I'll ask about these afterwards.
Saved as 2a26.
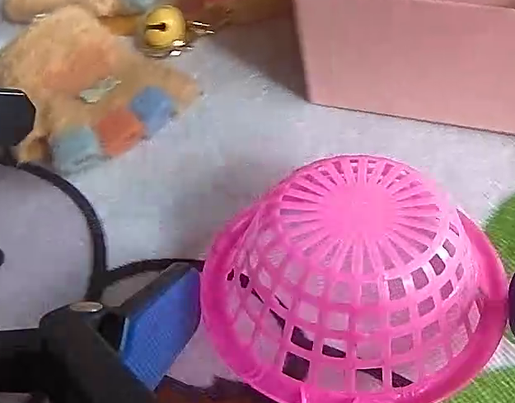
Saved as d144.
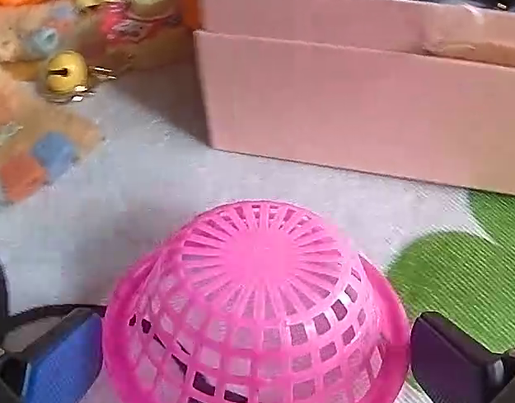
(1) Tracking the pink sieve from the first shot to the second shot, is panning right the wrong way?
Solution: yes
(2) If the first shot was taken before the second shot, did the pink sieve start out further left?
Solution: no
